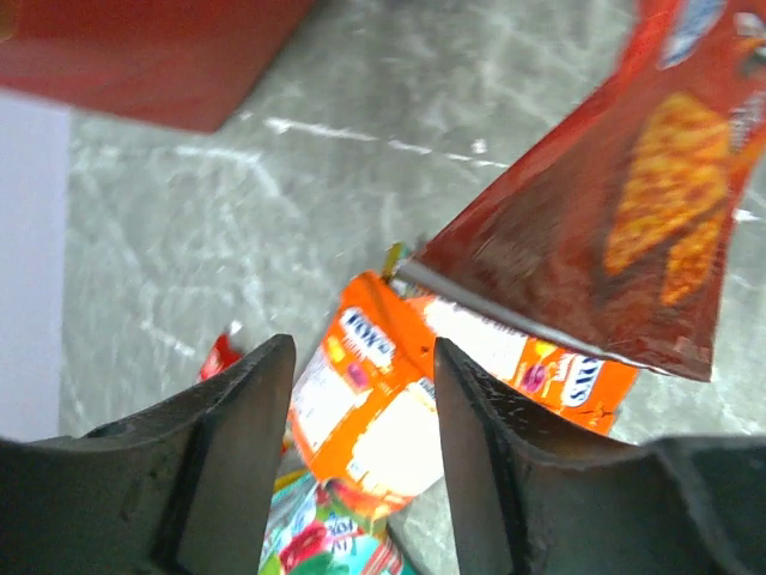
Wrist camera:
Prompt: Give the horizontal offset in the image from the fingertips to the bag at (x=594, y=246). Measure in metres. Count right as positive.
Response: 0.069

